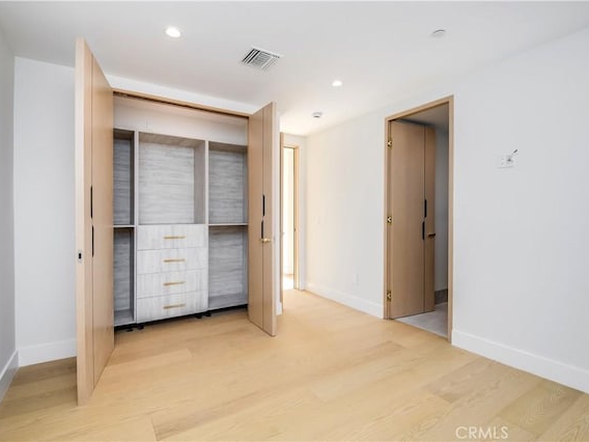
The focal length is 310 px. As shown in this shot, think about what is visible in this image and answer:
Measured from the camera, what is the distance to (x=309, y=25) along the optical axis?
2031 mm

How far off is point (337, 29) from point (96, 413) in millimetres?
2850

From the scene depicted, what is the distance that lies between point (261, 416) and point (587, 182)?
2.60 m

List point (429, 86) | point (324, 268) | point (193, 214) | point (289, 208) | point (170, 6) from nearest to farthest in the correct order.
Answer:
point (170, 6), point (429, 86), point (193, 214), point (324, 268), point (289, 208)

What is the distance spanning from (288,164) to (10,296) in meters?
5.05

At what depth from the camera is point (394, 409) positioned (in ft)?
6.16

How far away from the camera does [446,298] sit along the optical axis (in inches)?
171

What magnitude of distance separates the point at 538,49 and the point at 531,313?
6.52 feet

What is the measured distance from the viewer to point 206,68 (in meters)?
2.64

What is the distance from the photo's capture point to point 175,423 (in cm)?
171

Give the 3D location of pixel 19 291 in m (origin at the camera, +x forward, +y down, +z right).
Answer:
(2.36, 0.55, -2.18)

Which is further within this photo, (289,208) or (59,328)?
(289,208)

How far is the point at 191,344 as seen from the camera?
2.76m

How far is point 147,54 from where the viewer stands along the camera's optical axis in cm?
238

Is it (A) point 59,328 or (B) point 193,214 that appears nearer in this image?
(A) point 59,328

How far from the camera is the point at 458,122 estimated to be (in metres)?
2.85

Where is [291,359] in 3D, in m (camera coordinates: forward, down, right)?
(2.52, 1.14, -0.02)

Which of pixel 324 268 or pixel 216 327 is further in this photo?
pixel 324 268

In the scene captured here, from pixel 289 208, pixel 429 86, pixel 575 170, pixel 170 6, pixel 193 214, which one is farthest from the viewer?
pixel 289 208

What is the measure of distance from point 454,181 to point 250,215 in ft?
6.79

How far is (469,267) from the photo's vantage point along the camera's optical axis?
9.13ft

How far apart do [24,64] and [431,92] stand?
361 centimetres

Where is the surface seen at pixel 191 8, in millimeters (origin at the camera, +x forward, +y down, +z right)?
(1860, -1303, -636)
